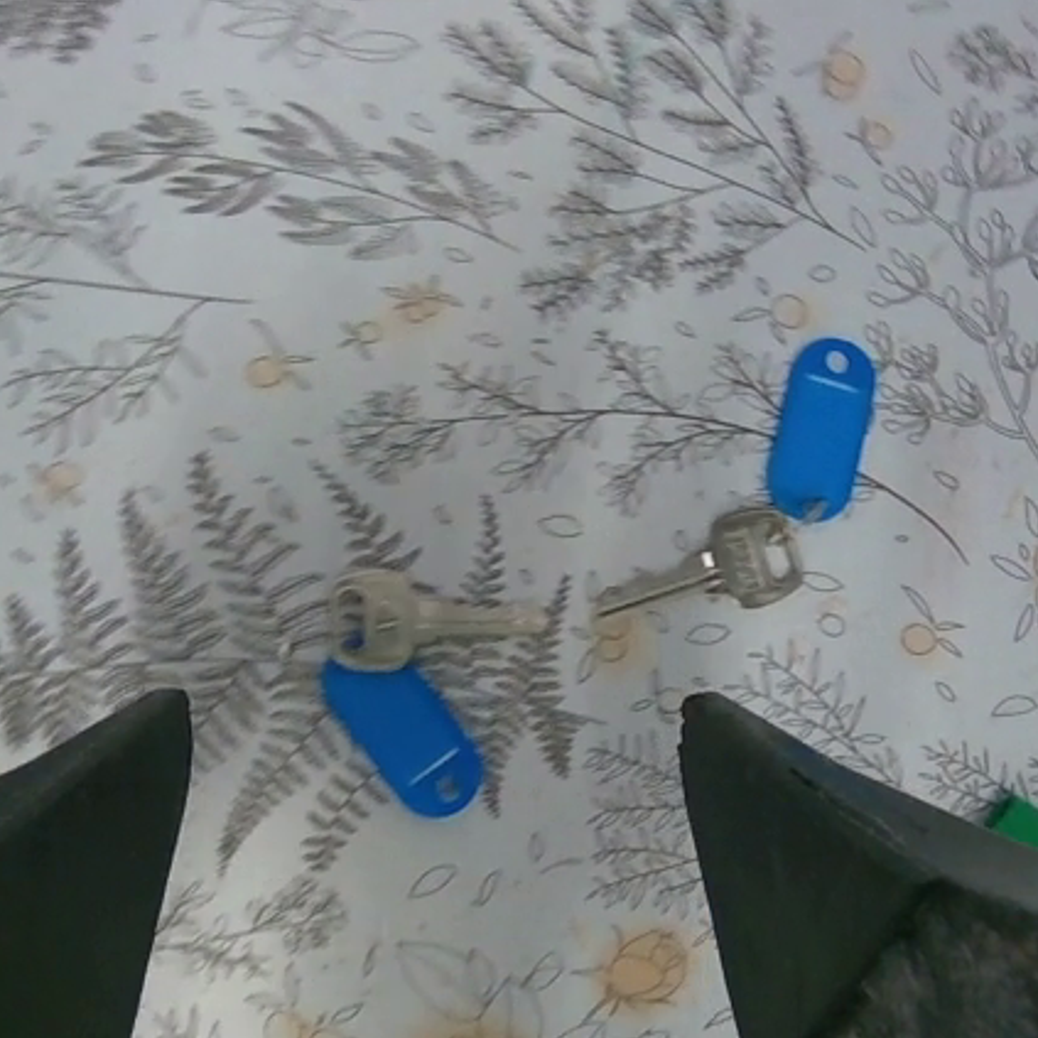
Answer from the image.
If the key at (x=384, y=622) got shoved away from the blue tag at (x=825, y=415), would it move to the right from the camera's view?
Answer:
no
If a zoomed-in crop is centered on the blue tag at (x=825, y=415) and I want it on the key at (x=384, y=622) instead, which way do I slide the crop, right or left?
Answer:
left
